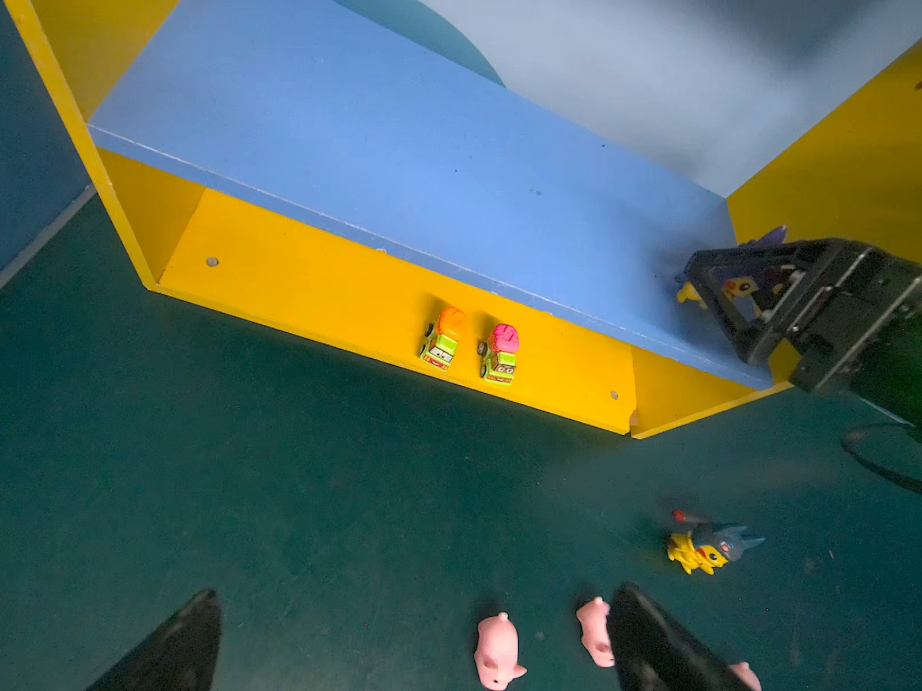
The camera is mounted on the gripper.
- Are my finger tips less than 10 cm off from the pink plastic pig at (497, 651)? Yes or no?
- no
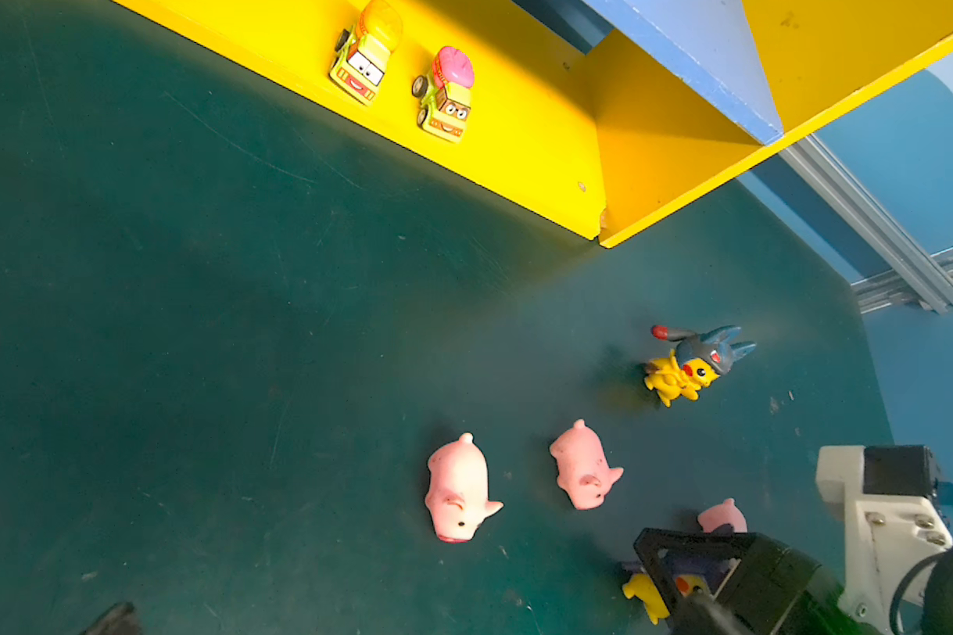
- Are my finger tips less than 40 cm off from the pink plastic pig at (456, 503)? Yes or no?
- yes
